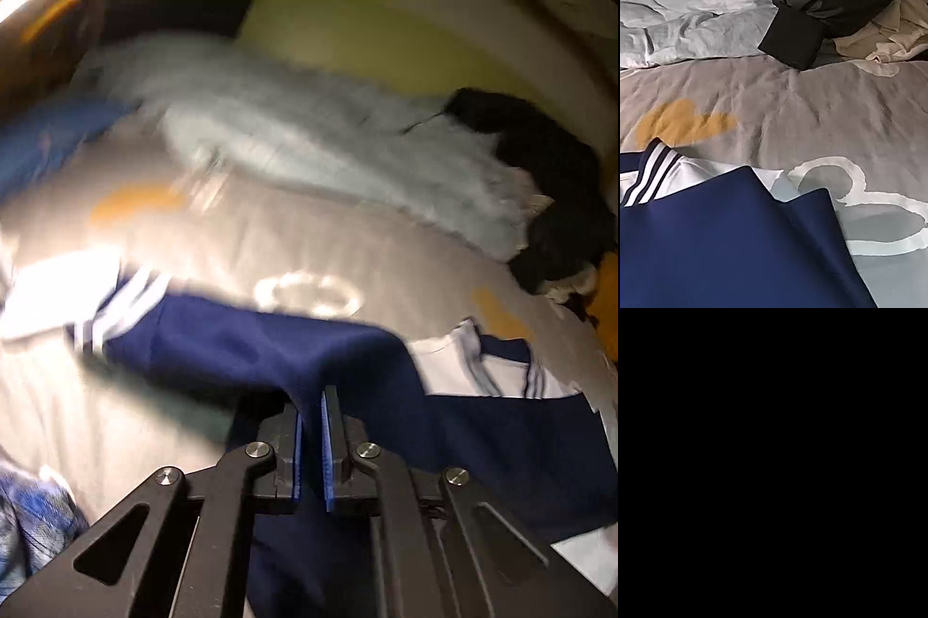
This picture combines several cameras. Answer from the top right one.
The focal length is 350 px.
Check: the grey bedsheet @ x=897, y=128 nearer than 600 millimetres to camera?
yes

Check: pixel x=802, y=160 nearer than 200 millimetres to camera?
no

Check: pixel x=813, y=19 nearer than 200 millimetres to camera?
no

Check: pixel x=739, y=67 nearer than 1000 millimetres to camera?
yes

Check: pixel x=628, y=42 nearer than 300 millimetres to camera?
no

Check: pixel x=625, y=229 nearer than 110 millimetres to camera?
no

